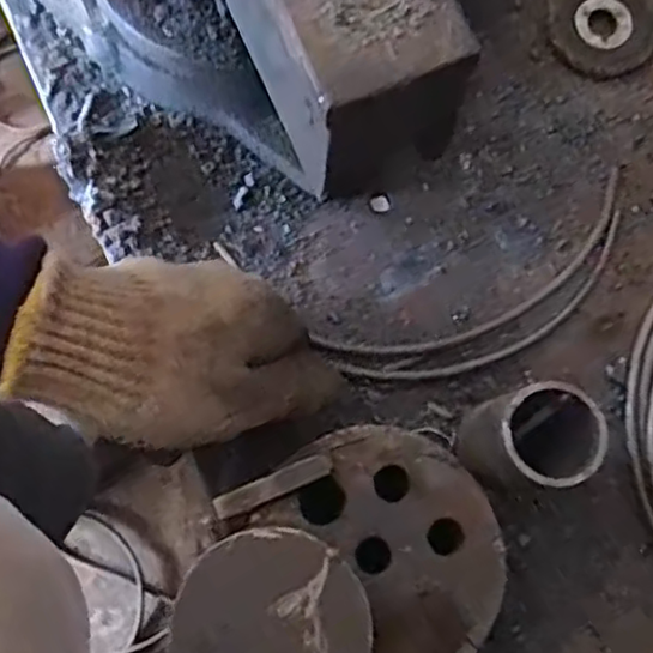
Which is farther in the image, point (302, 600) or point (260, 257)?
point (260, 257)

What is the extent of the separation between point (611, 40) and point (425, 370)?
21.1cm

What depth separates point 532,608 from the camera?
0.372 m

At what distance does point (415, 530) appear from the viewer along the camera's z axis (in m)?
0.334

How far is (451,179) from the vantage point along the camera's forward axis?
0.416 metres

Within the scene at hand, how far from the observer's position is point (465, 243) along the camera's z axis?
1.347 feet

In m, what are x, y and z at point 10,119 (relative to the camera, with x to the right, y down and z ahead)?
(-0.552, -0.362, 1.348)

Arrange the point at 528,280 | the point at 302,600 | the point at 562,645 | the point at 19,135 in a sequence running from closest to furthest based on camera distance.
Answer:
the point at 302,600, the point at 562,645, the point at 528,280, the point at 19,135

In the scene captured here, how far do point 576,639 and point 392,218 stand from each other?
0.722ft

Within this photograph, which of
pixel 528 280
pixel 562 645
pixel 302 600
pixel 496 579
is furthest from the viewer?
pixel 528 280

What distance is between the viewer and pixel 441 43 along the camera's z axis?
28.4 centimetres

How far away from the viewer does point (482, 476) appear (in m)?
0.380

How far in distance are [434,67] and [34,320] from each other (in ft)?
0.547

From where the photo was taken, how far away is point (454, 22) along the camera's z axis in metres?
0.287

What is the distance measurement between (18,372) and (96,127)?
0.578ft

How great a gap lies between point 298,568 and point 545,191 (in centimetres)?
24.1

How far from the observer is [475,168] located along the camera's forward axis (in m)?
0.419

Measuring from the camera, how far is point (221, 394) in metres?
0.295

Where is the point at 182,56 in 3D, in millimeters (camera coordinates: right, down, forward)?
(-68, -128, 368)

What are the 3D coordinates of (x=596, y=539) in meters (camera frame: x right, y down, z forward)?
(0.128, 0.102, 0.382)

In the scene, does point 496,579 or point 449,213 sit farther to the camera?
point 449,213

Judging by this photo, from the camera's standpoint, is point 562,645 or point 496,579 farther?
point 562,645

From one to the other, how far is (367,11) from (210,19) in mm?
110
